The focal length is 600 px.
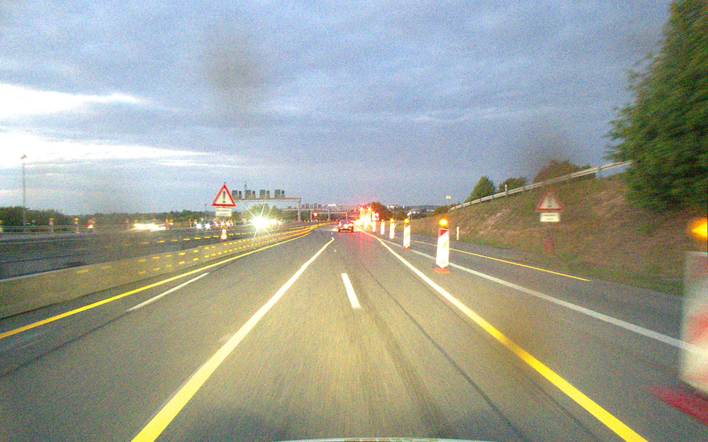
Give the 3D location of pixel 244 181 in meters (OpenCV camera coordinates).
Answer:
(-5.31, -1.58, 27.44)

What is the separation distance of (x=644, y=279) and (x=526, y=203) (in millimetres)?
28494

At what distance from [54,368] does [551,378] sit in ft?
16.1

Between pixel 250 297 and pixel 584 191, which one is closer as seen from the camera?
pixel 250 297

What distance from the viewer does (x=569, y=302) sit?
11.1 m

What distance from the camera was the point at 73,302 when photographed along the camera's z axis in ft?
34.5

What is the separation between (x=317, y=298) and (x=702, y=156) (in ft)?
50.0

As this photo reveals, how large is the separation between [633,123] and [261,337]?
20.2 metres

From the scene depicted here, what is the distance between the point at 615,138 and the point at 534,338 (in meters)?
20.8

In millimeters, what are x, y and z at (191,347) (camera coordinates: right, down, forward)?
(-1955, 1438, 6905)

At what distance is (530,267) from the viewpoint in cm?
1937

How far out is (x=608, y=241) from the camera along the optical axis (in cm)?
2481

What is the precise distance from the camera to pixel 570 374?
589cm

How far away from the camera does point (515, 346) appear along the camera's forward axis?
7296mm

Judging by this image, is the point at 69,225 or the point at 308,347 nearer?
the point at 308,347

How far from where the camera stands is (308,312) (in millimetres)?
9604

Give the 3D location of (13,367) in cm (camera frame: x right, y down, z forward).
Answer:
(-350, 145, 603)

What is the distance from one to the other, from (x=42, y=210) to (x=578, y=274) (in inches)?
2784

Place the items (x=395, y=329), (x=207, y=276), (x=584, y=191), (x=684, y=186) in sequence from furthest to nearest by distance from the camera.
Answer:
(x=584, y=191) → (x=684, y=186) → (x=207, y=276) → (x=395, y=329)

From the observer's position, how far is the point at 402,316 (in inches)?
371

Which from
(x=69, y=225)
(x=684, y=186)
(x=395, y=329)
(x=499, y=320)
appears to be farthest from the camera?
(x=69, y=225)

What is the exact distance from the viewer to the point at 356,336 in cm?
770
